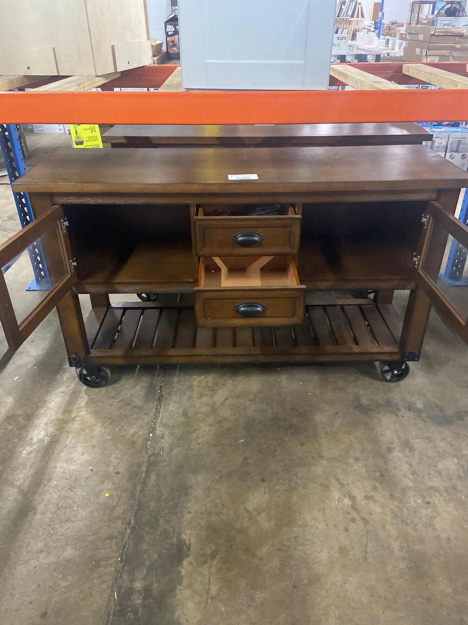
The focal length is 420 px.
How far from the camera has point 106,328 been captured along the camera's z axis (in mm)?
2076

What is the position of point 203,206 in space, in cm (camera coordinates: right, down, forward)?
(-13, -45, 178)

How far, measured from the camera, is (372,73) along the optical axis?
5.83 feet

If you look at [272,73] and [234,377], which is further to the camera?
[234,377]

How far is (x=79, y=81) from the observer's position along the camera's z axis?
4.31 feet

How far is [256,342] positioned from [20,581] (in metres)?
1.27

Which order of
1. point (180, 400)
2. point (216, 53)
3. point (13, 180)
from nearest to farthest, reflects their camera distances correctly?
point (216, 53)
point (180, 400)
point (13, 180)

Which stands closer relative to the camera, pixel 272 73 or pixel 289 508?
pixel 272 73

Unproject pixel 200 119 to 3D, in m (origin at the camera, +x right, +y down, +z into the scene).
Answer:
(-0.09, -0.54, 1.18)

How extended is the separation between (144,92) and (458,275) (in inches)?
82.7

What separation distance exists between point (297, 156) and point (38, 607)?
1.74m

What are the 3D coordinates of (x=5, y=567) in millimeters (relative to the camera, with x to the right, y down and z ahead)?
(-700, 779, 1285)

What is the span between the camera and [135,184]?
1428 millimetres

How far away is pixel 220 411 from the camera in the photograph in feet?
5.92

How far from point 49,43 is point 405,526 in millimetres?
1854

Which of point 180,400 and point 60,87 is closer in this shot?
point 60,87

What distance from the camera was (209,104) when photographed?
1.15 meters

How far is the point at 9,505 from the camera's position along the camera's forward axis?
4.77 feet

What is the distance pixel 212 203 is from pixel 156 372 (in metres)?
0.90

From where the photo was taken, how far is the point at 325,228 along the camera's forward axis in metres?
2.02

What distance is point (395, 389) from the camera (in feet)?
6.28

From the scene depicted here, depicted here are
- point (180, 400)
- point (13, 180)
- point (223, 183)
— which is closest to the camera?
point (223, 183)

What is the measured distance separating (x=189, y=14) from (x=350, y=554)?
1.60 metres
